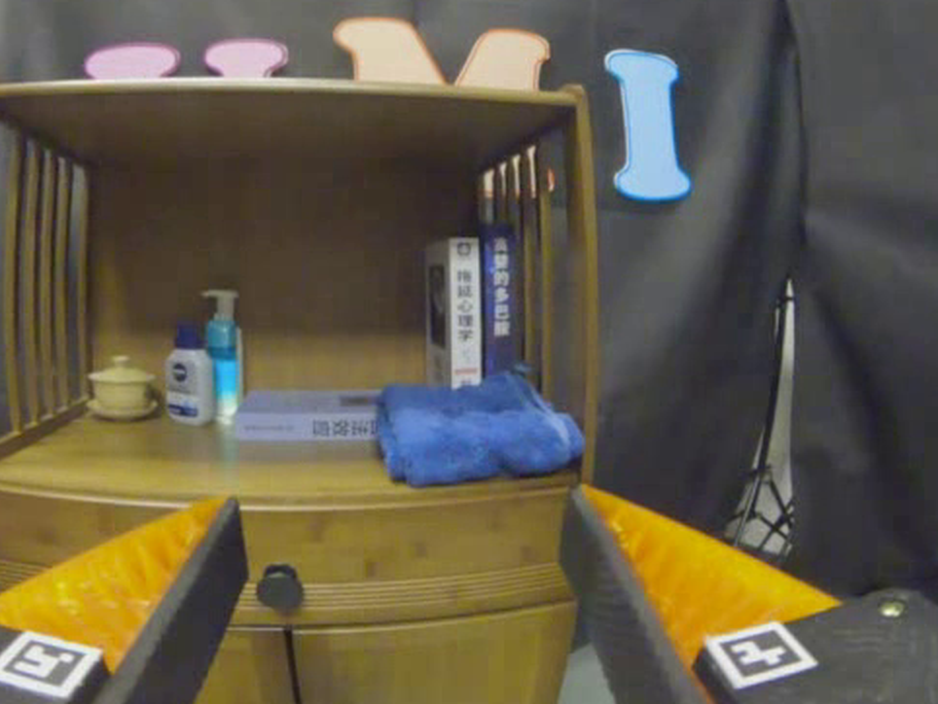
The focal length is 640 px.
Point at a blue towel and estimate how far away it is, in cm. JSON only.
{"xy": [477, 432], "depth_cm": 52.1}
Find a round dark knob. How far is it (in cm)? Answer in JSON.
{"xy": [279, 582], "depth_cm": 45.1}
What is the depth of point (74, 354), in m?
0.726
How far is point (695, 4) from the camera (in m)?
1.093
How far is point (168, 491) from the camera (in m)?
0.478
